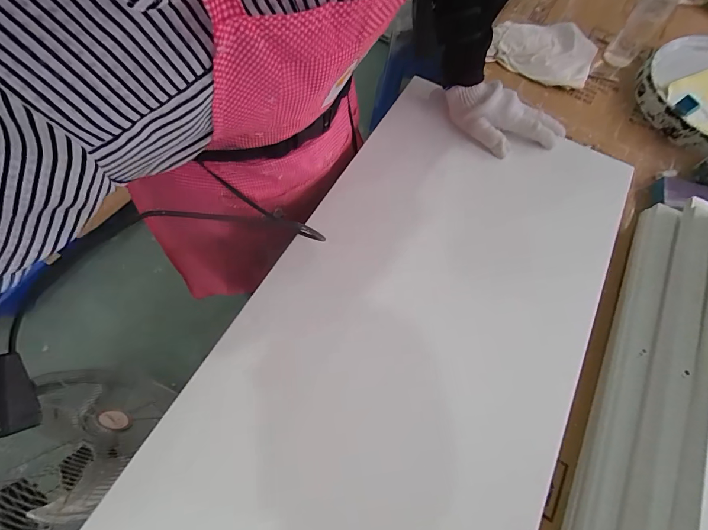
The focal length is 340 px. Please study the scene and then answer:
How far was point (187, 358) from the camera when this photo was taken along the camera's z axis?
114.7 centimetres

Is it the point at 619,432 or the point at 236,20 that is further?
the point at 619,432

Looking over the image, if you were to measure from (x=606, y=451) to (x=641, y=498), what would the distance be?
0.05 metres

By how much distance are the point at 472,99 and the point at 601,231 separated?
24.0 cm

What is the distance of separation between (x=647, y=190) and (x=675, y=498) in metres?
0.45

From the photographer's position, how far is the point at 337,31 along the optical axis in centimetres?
21.8

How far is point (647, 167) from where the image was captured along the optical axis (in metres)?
0.57

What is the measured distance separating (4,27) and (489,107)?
18.46 inches

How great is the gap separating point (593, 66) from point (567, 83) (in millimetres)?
91

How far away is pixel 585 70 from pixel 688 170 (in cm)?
24.4

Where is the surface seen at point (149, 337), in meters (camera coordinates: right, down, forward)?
(-0.686, 0.243, 1.147)

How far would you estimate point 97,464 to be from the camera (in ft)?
2.56

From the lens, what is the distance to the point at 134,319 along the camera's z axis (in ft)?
3.79

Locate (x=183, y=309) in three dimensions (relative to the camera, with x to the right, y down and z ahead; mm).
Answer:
(-607, 157, 1215)

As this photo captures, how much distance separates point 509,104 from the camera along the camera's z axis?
0.46 metres

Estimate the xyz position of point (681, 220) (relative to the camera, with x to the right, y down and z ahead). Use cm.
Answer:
(43.5, -5.9, 45.4)

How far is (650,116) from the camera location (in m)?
0.59

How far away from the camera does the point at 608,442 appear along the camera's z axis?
377mm

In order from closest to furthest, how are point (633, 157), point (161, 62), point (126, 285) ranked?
point (161, 62) < point (633, 157) < point (126, 285)

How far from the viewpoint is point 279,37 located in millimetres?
201

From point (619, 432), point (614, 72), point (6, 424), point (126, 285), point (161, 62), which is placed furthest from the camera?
point (126, 285)

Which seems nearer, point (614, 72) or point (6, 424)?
point (6, 424)

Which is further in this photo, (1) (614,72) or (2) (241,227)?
(1) (614,72)
